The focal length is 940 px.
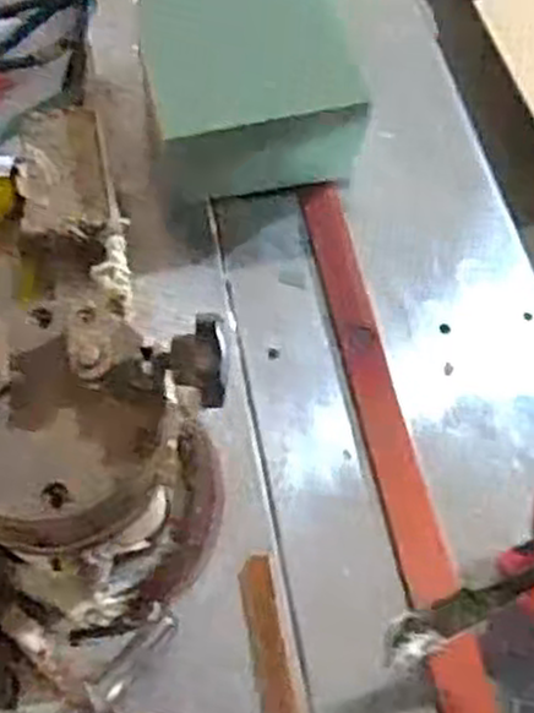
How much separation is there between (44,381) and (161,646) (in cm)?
17.1

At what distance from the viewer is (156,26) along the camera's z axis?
85.8cm

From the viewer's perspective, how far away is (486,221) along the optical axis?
69.2 centimetres

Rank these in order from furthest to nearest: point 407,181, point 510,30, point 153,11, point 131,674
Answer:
1. point 510,30
2. point 153,11
3. point 407,181
4. point 131,674

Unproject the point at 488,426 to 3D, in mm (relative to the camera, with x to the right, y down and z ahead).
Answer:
(142, 43, 626)

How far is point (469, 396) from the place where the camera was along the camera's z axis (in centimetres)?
63.6

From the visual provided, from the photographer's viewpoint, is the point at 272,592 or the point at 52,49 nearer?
the point at 272,592

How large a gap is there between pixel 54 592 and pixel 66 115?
32.2 cm

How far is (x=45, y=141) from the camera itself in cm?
64.4

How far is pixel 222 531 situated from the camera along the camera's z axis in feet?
1.904

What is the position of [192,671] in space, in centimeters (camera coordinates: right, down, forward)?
(-4.1, 16.8, 54.2)

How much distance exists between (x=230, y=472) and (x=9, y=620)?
0.496ft

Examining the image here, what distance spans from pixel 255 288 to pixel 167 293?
6.3 centimetres

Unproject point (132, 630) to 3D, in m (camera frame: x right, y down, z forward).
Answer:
(-0.075, 0.150, 0.550)

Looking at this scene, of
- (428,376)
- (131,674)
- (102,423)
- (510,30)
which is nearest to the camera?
(102,423)

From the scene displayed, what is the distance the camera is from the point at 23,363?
470 millimetres

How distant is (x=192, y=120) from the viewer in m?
0.909

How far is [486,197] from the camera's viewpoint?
0.700 m

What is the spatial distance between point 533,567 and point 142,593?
0.226m

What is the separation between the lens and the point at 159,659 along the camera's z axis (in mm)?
540

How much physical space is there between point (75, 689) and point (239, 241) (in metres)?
0.313

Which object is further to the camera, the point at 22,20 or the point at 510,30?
the point at 510,30

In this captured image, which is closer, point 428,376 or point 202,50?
point 428,376
